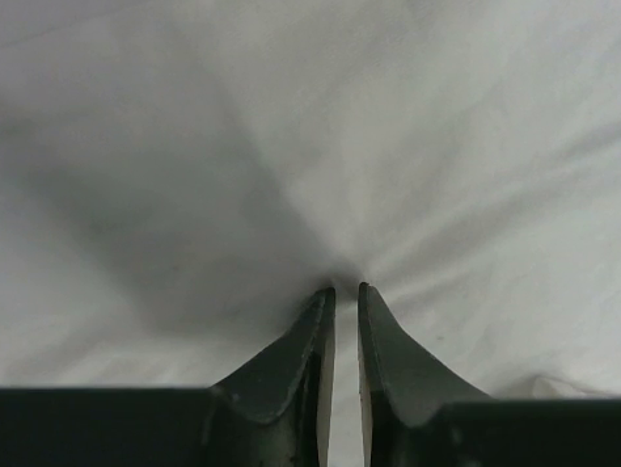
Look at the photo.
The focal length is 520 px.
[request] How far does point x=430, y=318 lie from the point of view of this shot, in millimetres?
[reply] about 168 millimetres
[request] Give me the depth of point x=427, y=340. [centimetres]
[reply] about 17.5 centimetres
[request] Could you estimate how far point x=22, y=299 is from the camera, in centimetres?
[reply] about 12.8 centimetres
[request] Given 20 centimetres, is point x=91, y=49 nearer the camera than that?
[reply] yep
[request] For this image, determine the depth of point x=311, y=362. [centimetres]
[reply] about 9.5 centimetres
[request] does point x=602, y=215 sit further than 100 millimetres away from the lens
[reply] yep
